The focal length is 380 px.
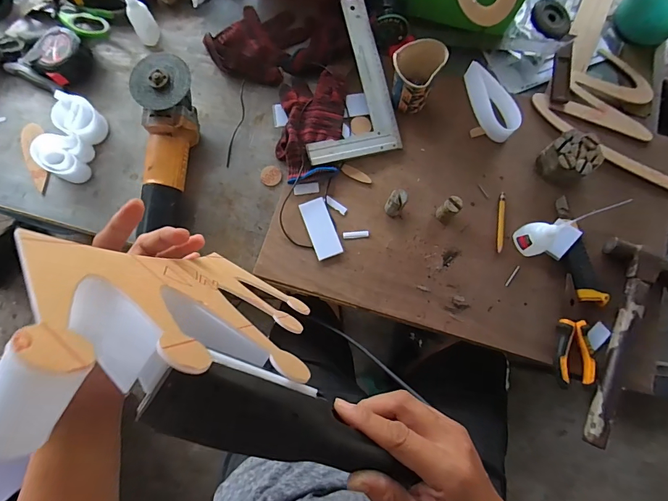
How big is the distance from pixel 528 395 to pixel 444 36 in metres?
1.135

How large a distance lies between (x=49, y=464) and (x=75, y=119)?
0.493 meters

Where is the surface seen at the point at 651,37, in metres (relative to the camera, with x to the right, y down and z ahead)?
(0.546, -0.366, 0.640)

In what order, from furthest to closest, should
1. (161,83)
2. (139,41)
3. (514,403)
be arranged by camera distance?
(514,403)
(139,41)
(161,83)

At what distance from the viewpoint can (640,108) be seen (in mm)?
638

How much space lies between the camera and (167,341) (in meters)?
0.201

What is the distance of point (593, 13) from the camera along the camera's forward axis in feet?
2.193

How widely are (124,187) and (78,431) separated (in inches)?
15.51

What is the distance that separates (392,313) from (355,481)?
0.301 meters

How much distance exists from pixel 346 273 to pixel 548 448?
3.834ft

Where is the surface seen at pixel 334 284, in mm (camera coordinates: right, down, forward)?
(1, 50, 555)

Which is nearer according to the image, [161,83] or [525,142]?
[161,83]

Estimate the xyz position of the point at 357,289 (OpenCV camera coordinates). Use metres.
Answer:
(0.035, 0.056, 0.552)

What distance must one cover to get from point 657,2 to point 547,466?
129.8 centimetres

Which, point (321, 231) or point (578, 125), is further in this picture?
point (578, 125)

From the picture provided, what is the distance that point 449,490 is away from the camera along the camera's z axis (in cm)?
25.3

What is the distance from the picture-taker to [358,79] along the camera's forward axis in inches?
24.19

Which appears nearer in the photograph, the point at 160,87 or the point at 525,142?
the point at 160,87

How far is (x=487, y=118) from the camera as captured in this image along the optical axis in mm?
595

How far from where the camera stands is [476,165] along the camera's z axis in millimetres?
603

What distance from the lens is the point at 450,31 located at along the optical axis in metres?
0.674

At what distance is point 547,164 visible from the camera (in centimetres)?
57.3

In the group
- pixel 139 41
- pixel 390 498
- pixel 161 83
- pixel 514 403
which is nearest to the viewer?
pixel 390 498
